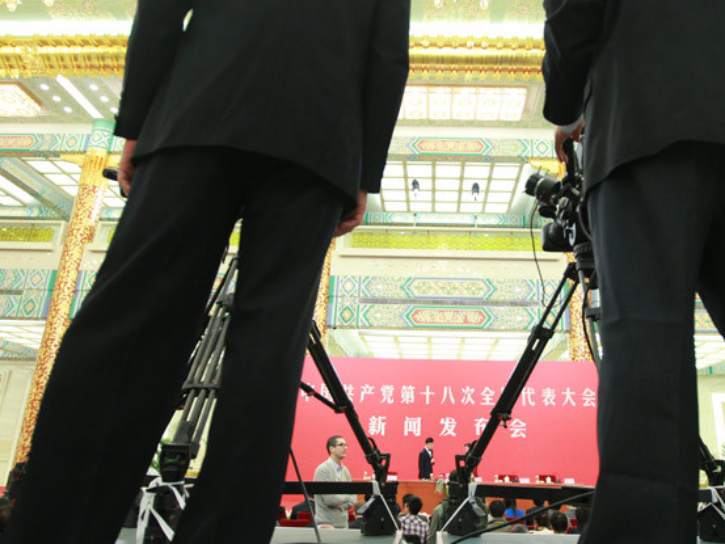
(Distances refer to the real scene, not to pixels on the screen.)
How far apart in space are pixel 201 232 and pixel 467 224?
11.8 meters

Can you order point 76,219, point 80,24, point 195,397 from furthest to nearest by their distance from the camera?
point 76,219 → point 80,24 → point 195,397

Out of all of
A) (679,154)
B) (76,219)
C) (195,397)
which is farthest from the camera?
(76,219)

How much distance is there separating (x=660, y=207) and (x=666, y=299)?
126mm

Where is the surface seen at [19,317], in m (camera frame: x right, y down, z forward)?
(-5.42, 0.72, 10.44)

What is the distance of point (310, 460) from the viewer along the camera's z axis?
803 centimetres

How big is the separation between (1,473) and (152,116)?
642 inches

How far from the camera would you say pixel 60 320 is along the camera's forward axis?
9.05m

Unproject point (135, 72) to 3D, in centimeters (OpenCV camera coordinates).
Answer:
(-31, -28, 89)

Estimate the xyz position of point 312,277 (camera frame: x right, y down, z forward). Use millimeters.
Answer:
(-67, 7, 872)

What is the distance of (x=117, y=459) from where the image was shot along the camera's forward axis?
781 mm

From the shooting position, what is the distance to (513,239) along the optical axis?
11996mm

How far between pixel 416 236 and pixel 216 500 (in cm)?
1177

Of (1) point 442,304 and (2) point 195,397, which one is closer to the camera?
(2) point 195,397

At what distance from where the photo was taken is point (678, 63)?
30.7 inches

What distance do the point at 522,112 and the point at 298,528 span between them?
814 cm

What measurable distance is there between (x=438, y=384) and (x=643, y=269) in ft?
25.9

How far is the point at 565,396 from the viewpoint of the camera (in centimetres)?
801

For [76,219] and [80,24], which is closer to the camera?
[80,24]

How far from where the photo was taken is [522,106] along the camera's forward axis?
28.8ft

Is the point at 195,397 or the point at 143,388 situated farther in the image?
the point at 195,397

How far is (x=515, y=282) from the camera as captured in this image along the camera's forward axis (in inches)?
369

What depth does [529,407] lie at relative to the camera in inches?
313
